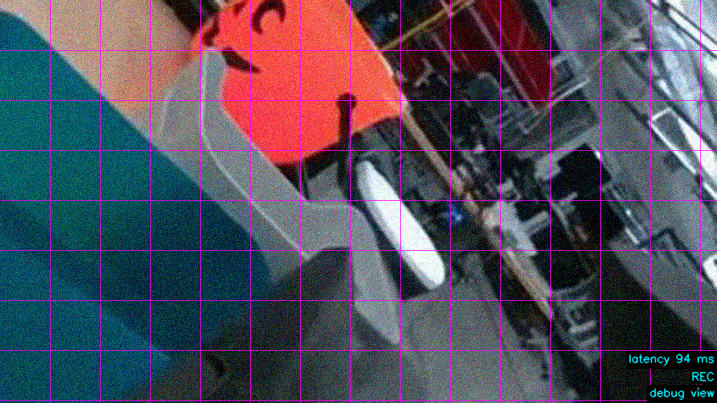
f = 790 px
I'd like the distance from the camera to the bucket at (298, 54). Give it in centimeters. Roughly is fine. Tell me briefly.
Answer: Depth: 61 centimeters.
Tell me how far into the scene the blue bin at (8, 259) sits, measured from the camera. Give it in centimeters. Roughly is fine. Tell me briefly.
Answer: Depth: 25 centimeters.
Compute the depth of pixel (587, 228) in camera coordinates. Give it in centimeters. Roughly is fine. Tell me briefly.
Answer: 408 centimeters or so.
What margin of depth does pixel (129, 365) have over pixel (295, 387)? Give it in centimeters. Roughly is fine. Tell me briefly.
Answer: by 21 centimeters
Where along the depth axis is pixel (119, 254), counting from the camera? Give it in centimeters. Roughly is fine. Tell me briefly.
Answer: Estimated at 39 centimeters.
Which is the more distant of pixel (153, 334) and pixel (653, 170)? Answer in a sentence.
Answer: Pixel (653, 170) is further.
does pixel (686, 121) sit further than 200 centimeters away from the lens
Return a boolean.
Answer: true
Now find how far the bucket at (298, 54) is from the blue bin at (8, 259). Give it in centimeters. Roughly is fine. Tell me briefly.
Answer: approx 39 centimeters
